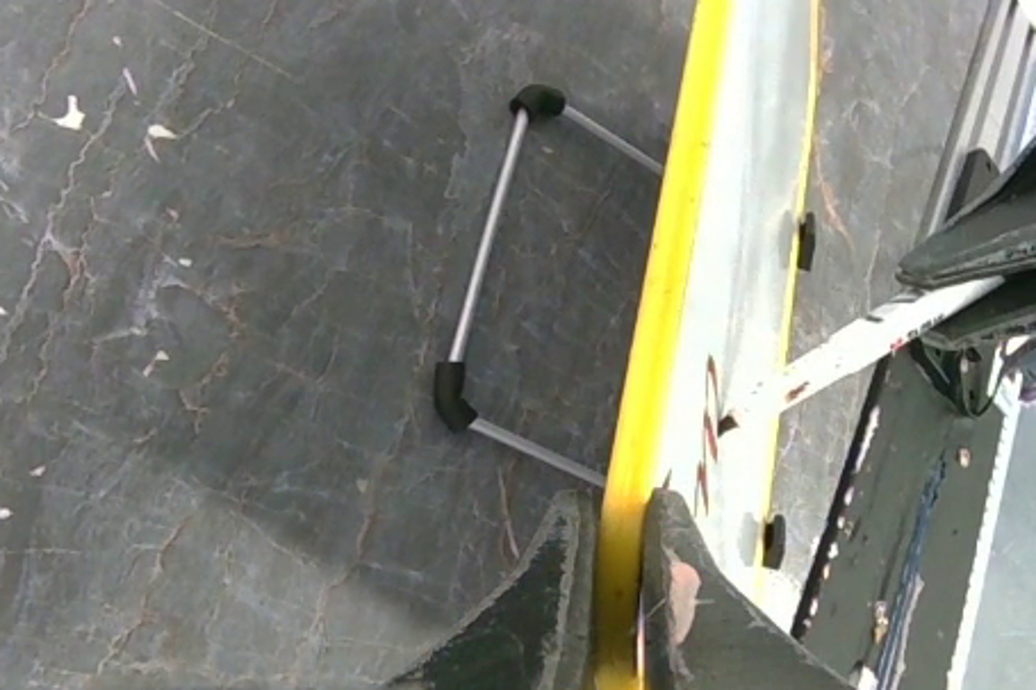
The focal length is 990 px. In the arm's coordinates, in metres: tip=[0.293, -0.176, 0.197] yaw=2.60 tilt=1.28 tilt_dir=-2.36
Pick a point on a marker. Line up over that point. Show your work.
Marker: pixel (875, 335)
Going straight down, the gripper lands at: (217, 604)
Error right in the picture ≈ 0.080 m
Error up in the picture ≈ 0.049 m
Picture right, in the arm's axes = (cos(yaw), sin(yaw)) = (cos(2.60), sin(2.60)) = (-0.857, 0.516)
Picture up, in the arm's axes = (-sin(yaw), cos(yaw)) = (-0.516, -0.857)
Move = error right × picture right + error up × picture up = 0.080 × (-0.857, 0.516) + 0.049 × (-0.516, -0.857) = (-0.094, -0.001) m
Goal = tip + move = (0.293, -0.176) + (-0.094, -0.001) = (0.199, -0.177) m
Distance to move = √((-0.094)² + (-0.001)²) = 0.094 m
Lined up to begin with (within 0.02 m)? 0.094 ≥ 0.02, so no
